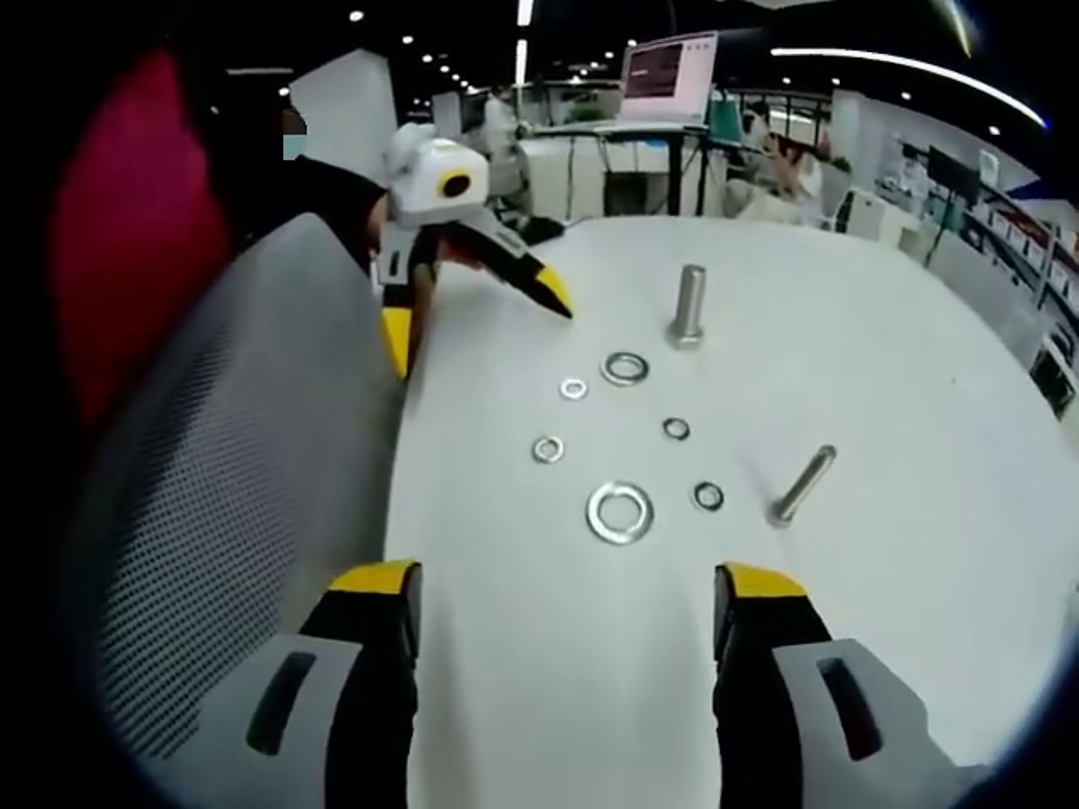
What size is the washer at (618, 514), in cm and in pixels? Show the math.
Actual size ≈ 3.6 cm
Opposite edges: (587, 514), (653, 514)
Size in pixels = 653 - 587 = 66 px
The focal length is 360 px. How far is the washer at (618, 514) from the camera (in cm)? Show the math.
Depth = focal length × actual size / size in pixels = 360 × 3.6 / 66 = 19.6 cm
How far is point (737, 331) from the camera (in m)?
0.290
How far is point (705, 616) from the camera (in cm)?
13.9
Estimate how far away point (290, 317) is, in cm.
18.8
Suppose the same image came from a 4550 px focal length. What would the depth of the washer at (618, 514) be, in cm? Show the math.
Depth = focal length × actual size / size in pixels = 4550 × 3.6 / 66 = 248.2 cm
